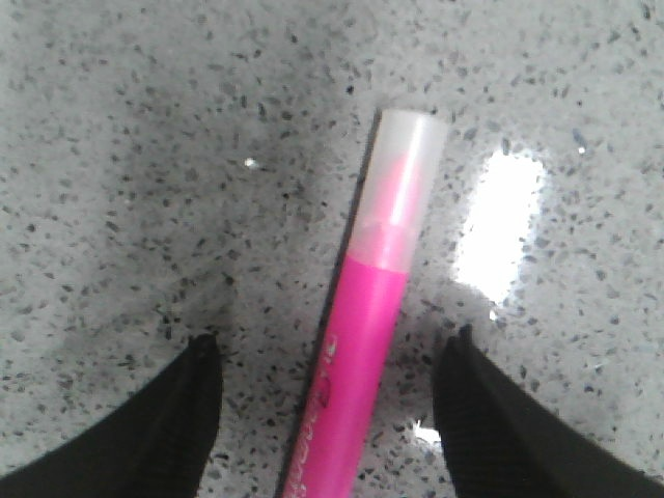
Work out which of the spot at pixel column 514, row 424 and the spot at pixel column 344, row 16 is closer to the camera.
the spot at pixel column 514, row 424
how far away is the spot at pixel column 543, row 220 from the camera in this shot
12.4 cm
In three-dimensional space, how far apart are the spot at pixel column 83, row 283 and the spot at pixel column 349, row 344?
7.2 cm
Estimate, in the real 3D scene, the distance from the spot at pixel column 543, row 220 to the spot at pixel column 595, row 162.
1.8 cm
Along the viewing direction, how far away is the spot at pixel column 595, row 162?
12.2 cm
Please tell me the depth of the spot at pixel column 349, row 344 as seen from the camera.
11.6 cm
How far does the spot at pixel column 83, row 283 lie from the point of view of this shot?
13.4 cm
